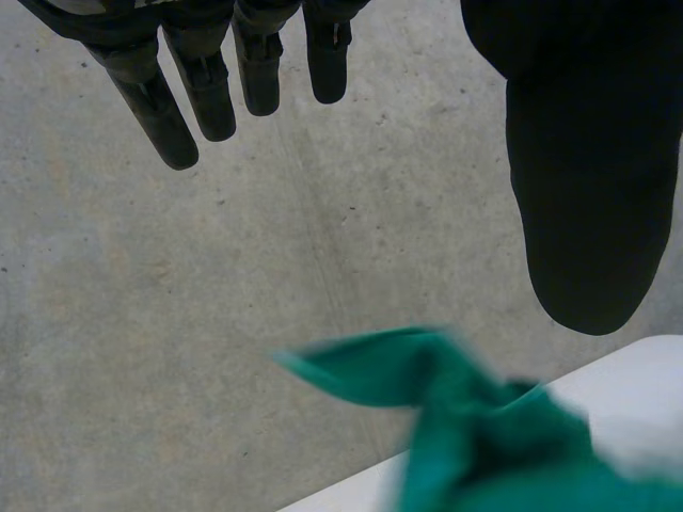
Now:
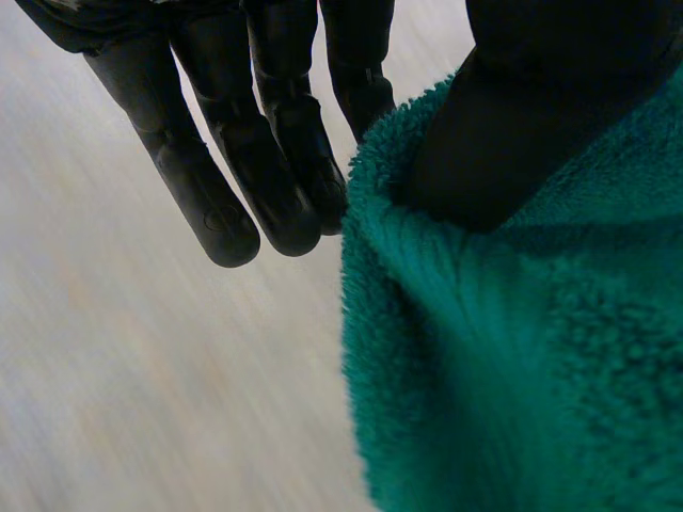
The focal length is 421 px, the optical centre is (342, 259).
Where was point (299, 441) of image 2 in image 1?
[220, 350]
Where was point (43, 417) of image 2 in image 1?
[15, 281]
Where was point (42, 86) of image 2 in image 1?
out of view
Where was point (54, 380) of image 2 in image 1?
[30, 254]
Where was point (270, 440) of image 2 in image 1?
[198, 344]
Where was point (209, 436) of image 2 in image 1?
[150, 330]
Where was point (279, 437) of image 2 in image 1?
[205, 344]
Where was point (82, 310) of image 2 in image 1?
[65, 203]
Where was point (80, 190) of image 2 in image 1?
[83, 98]
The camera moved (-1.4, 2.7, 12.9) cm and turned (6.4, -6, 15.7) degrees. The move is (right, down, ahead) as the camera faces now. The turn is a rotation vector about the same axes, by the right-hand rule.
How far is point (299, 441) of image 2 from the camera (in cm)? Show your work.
In image 1: (220, 350)
Lens distortion: small
Without the rotation = (220, 350) rotated by (-6.4, 6, -15.7) degrees = (298, 422)
Shift in y = 422 − 441 = -19 px
Pixels from centre = 422 − 259 = 163 px
Depth = (focal length × move down − pixels from centre × move ahead) ÷ shift = (421 × 2.7 − 163 × 12.9) ÷ (-19) = (1136.7 − 2102.7) ÷ (-19) = -966 ÷ (-19) = 50.8 cm
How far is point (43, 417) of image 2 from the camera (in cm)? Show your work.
In image 1: (15, 281)
Lens distortion: small
Without the rotation = (15, 281) rotated by (-6.4, 6, -15.7) degrees = (97, 403)
Shift in x = 97 − 43 = 54 px
Pixels from centre = 97 − 342 = -245 px
Depth = (focal length × move right − pixels from centre × move ahead) ÷ shift = (421 × (-1.4) − (-245) × 12.9) ÷ 54 = (-589.4 − (-3160.5)) ÷ 54 = 2571.1 ÷ 54 = 47.6 cm
